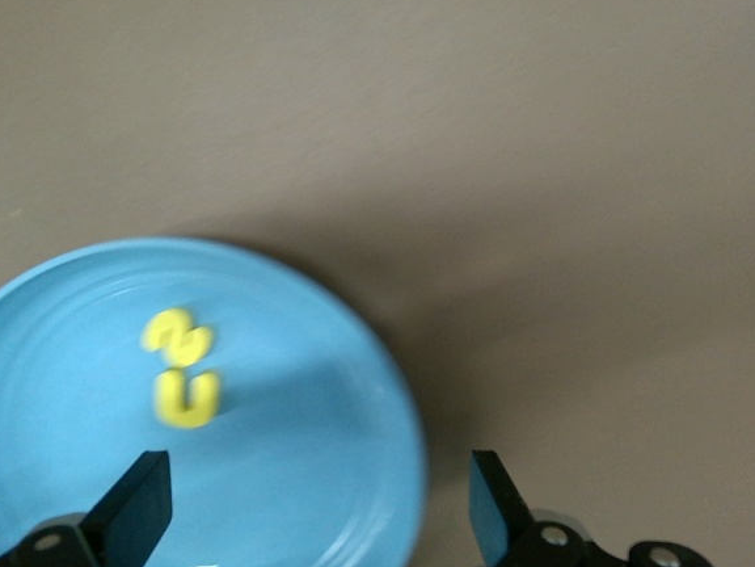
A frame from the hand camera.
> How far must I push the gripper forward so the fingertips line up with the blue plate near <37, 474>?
49 mm
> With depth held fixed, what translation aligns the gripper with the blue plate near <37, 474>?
Left 125 mm / down 30 mm
